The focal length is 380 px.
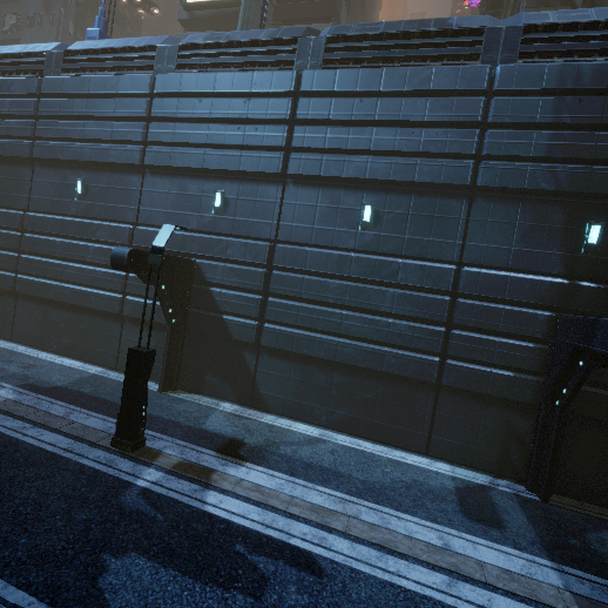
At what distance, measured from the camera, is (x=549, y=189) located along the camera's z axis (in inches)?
427

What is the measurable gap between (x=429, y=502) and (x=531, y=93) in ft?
37.7

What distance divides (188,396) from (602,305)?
42.7 ft

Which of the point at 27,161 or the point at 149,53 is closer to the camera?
the point at 149,53

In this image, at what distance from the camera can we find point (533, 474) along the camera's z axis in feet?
35.5

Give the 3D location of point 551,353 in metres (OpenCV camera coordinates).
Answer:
(6.69, 1.34, 10.68)

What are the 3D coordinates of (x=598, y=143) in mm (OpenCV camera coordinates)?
(7938, -4364, 10561)

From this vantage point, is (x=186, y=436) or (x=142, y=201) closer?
(x=186, y=436)

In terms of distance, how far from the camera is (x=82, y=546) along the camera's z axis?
592cm

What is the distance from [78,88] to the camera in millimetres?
15097

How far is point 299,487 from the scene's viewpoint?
886 cm

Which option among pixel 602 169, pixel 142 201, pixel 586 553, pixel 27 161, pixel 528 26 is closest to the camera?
pixel 586 553

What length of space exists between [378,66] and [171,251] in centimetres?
969

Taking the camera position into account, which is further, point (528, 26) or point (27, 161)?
point (27, 161)

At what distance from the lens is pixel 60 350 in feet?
51.6

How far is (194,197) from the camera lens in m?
14.0

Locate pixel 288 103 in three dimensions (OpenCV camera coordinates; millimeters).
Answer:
(-574, -6916, 12764)

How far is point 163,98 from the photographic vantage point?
1411 cm

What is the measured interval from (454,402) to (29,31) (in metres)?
48.2

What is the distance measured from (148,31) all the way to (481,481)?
87.0 metres

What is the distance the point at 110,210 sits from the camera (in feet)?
49.1

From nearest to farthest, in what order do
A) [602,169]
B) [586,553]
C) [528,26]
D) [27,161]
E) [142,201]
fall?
[586,553]
[602,169]
[528,26]
[142,201]
[27,161]

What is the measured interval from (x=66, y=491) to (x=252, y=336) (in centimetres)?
713
